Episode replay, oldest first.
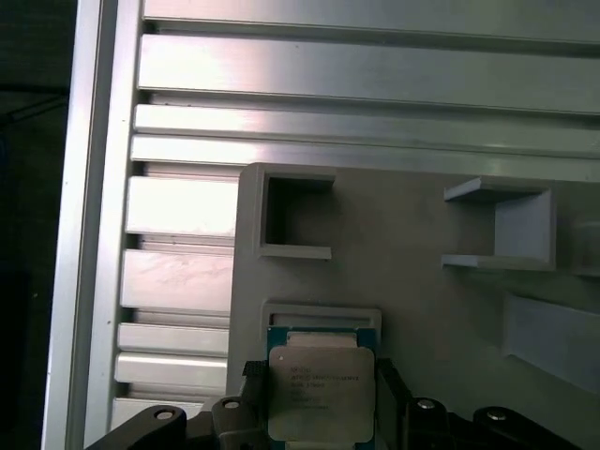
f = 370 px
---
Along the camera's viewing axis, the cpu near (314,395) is 14.7 cm out.
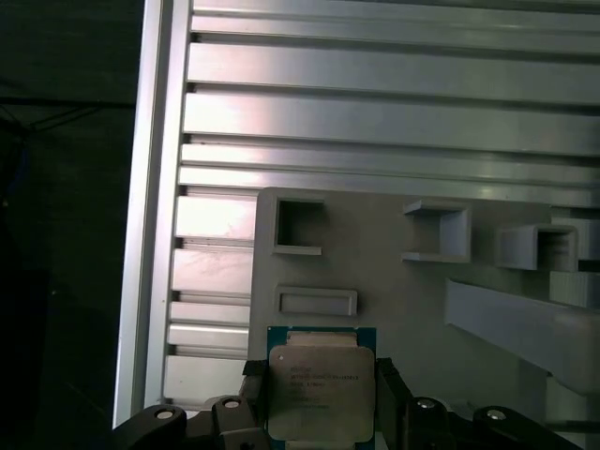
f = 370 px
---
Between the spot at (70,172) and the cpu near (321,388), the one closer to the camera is the cpu near (321,388).
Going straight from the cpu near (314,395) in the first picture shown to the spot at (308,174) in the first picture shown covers 9.1 cm.
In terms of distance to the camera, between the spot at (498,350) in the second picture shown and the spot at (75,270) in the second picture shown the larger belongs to the spot at (75,270) in the second picture shown.
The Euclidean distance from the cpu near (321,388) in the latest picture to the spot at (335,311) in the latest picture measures 11.4 cm.
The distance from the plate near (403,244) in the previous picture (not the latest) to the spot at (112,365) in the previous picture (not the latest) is 16.7 cm.
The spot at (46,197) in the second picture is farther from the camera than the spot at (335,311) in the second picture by 88.2 cm.
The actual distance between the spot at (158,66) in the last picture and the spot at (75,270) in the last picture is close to 105.0 cm.
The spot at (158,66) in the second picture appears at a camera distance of 28.5 cm.
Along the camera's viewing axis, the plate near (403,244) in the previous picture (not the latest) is 19.2 cm out.
